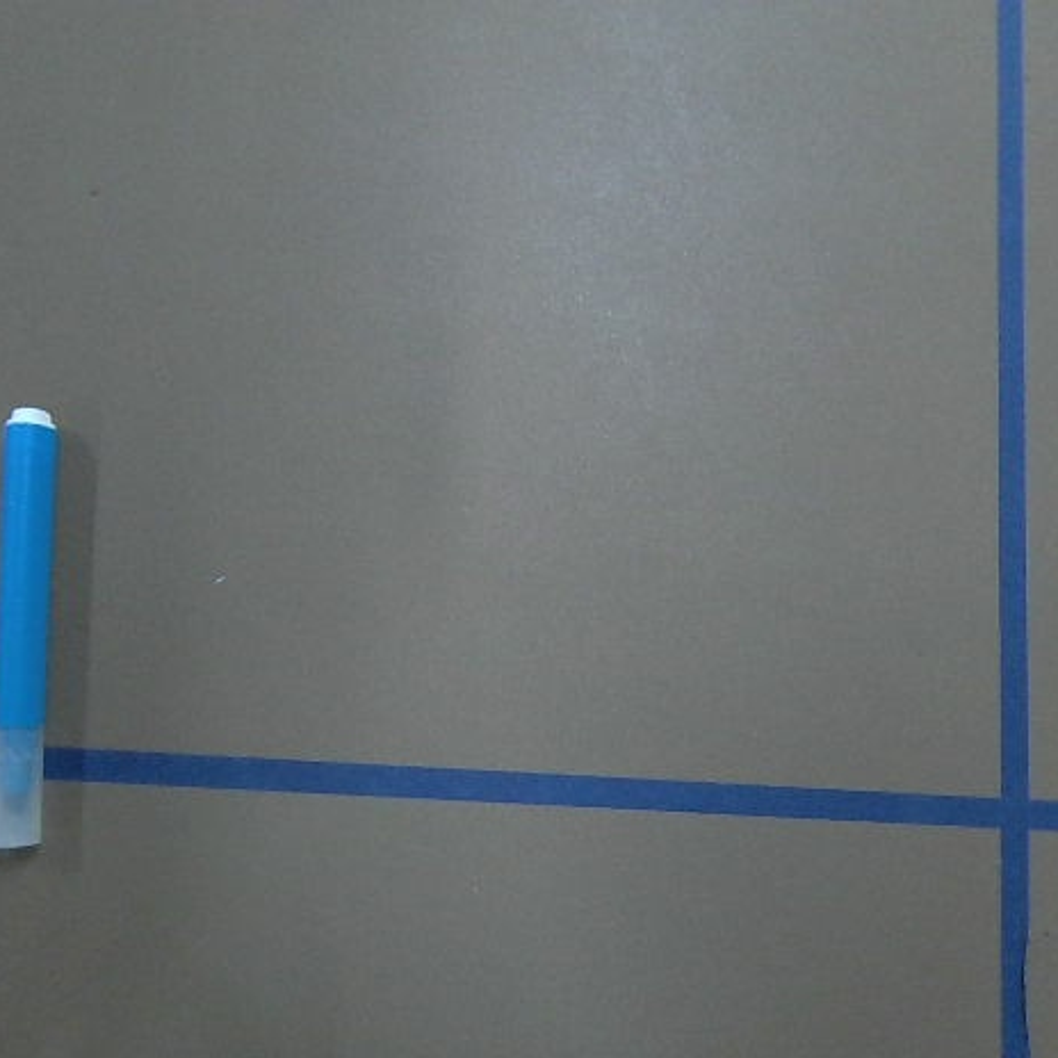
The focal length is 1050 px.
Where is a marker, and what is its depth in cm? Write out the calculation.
Location: (30, 450)
Edges: (12, 845), (32, 408)
Apparent span = √((32 − 12)² + (845 − 408)²) = 437 px
Real span ≈ 13.2 cm
Depth = focal length × real span ÷ apparent span = 1050 × 13.2 ÷ 437 = 31.7 cm
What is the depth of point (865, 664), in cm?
35.4
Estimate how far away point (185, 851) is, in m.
0.323
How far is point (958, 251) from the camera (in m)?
0.380
